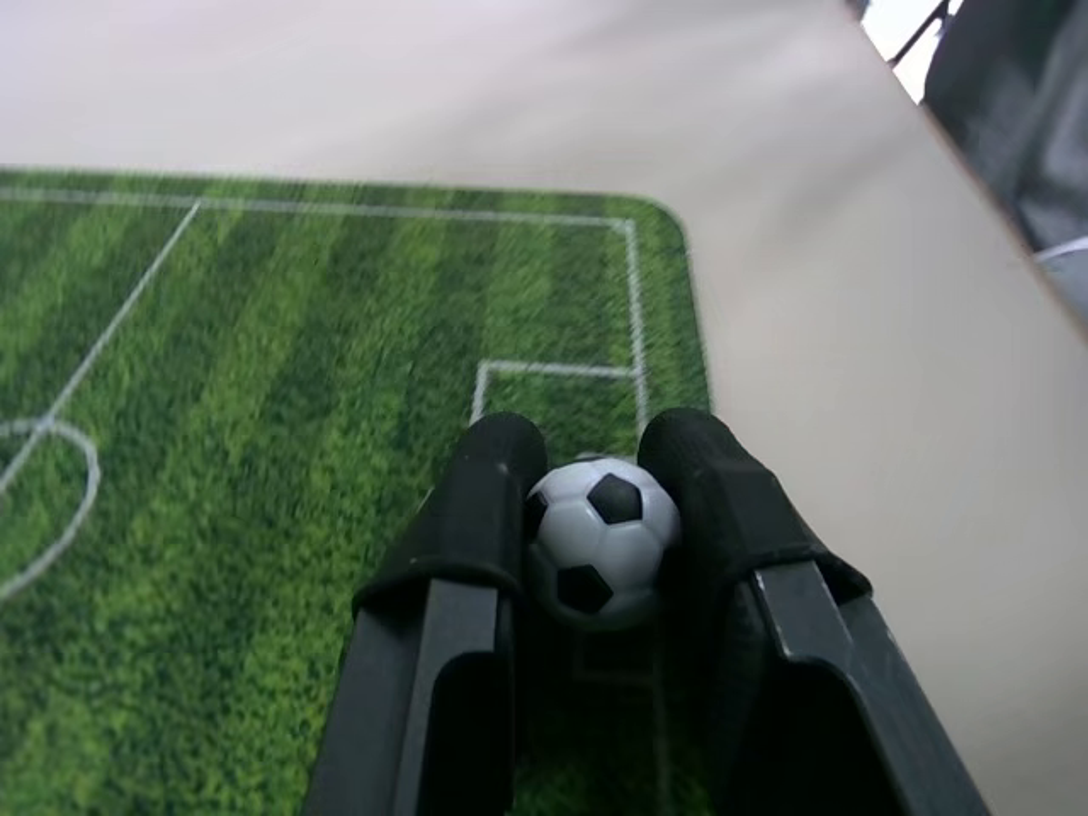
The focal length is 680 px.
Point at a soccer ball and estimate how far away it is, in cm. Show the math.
Position in the image: (599, 532)
Endpoints: (602, 459), (602, 629)
Apparent size = 629 - 459 = 170 px
Actual size ≈ 2.0 cm
Depth = focal length · actual size / apparent size = 680 · 2.0 / 170 = 8.0 cm
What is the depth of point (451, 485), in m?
0.072
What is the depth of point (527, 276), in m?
0.156
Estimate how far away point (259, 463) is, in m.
0.118
